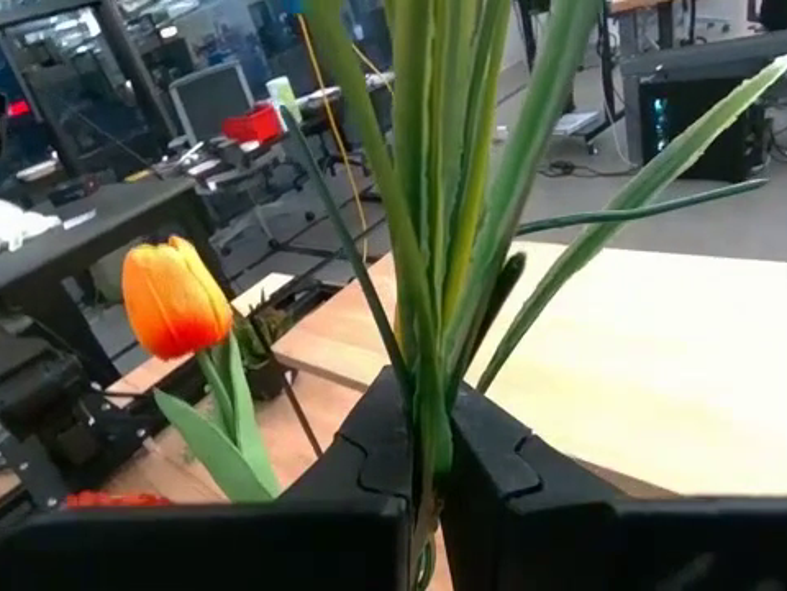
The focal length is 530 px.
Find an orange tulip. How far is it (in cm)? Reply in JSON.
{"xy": [177, 309], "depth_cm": 18.5}
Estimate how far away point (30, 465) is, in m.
0.61
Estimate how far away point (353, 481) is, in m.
0.06
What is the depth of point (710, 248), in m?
2.07
